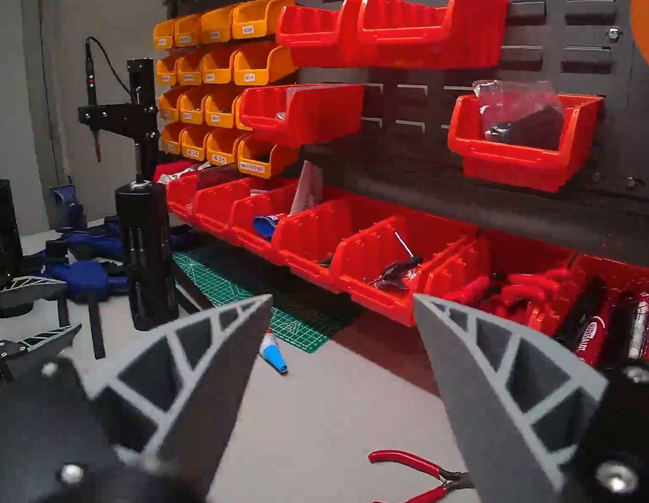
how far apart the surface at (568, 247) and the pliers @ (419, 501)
About 31.9 centimeters.

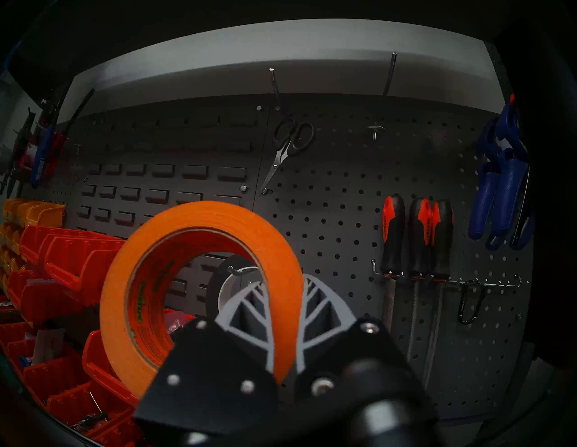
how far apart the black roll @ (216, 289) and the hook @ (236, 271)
About 2.7 centimeters.

